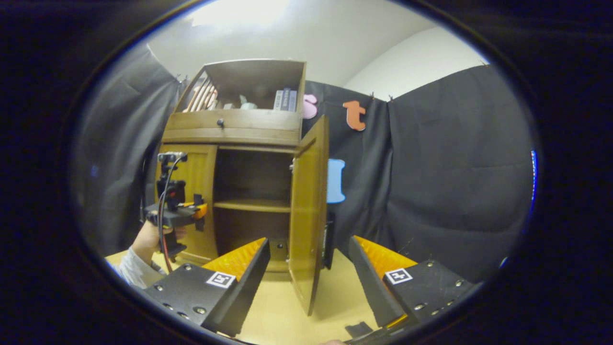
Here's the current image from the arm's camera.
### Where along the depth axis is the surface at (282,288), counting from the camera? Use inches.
17.5 in

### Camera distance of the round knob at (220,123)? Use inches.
17.6 in

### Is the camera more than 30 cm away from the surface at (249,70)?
yes

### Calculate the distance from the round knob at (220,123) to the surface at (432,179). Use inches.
45.3 in

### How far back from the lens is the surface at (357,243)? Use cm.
13.2 cm

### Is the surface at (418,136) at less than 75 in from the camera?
yes

